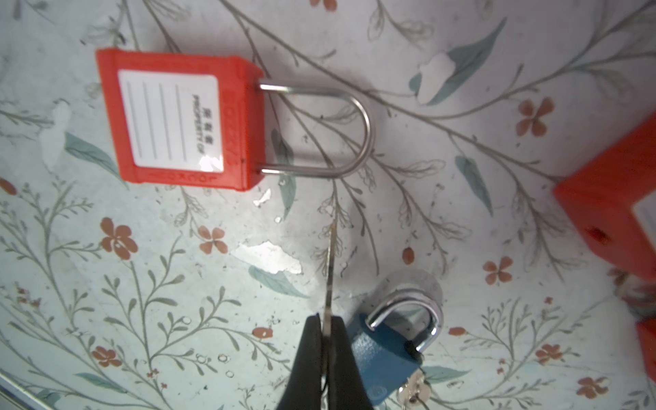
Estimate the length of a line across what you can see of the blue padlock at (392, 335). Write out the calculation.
Actual size ~ 3.3 cm
Edge pixels: (374, 308), (415, 370)
Apparent size = sqrt((415 - 374)**2 + (370 - 308)**2) = 74 px
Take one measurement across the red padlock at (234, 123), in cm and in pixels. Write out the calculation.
Actual size ~ 8.9 cm
Edge pixels: (108, 115), (373, 133)
Apparent size = sqrt((373 - 108)**2 + (133 - 115)**2) = 266 px
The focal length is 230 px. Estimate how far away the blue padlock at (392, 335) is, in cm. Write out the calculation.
Depth = focal length * actual size / apparent size = 230 * 3.3 / 74 = 10.3 cm
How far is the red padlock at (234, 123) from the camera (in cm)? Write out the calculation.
Depth = focal length * actual size / apparent size = 230 * 8.9 / 266 = 7.7 cm
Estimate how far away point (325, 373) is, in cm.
7.5
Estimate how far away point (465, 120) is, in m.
0.09
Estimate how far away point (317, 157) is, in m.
0.09
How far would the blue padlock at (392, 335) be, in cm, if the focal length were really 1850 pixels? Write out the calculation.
Depth = focal length * actual size / apparent size = 1850 * 3.3 / 74 = 82.5 cm
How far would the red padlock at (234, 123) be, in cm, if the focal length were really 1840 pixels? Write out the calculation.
Depth = focal length * actual size / apparent size = 1840 * 8.9 / 266 = 61.6 cm
